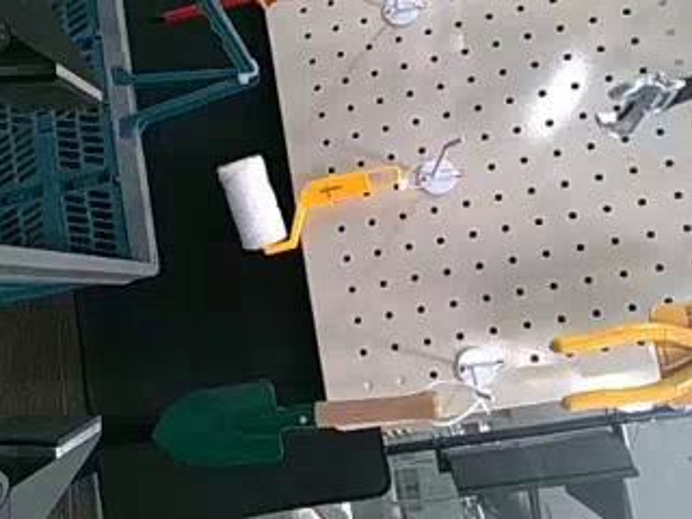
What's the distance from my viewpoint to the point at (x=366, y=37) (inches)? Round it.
~18 in
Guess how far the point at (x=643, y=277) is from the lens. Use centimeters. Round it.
~40 cm
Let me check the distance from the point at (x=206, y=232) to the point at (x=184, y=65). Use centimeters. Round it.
~19 cm
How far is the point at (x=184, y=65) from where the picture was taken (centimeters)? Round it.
~50 cm
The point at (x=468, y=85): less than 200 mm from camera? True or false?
false
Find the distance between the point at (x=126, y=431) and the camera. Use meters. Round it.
~0.45 m
